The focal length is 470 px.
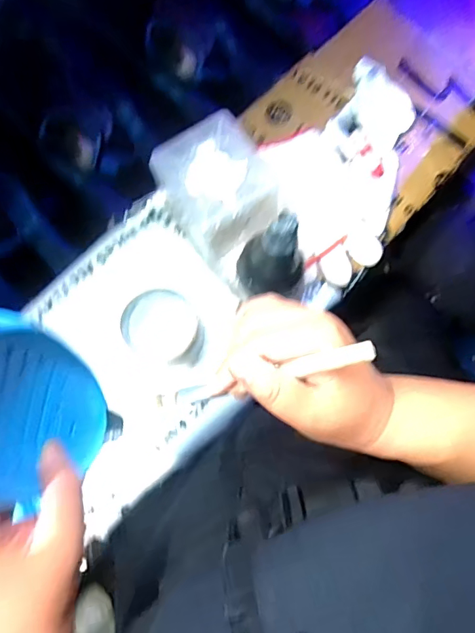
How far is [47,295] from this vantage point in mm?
543

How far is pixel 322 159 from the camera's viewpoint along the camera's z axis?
0.57 m

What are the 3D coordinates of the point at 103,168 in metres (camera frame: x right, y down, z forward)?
(-0.173, -0.191, 0.601)

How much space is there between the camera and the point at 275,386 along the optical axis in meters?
0.26

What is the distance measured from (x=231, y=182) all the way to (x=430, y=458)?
0.988 feet

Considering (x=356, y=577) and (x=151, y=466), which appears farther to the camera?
(x=151, y=466)

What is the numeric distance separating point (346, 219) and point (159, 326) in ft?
0.82

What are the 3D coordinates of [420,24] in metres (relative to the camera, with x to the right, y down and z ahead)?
(0.253, -0.402, 0.644)

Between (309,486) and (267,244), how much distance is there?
0.657ft

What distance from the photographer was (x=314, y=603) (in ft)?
0.71

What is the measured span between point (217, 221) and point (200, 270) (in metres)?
0.10

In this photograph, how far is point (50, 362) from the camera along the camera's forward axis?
0.27 m

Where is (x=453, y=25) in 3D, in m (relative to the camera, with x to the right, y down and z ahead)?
(0.303, -0.407, 0.655)

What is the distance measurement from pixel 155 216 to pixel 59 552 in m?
0.41

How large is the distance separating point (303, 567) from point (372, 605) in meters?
0.04

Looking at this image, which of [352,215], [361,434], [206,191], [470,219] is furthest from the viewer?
[470,219]

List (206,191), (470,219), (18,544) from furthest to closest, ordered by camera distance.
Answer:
(470,219) > (206,191) > (18,544)

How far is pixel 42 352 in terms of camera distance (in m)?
0.26

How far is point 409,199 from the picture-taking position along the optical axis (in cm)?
56.6

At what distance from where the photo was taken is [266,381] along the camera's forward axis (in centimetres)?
26.1

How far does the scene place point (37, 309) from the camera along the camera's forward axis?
541mm

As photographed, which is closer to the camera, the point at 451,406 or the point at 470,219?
the point at 451,406
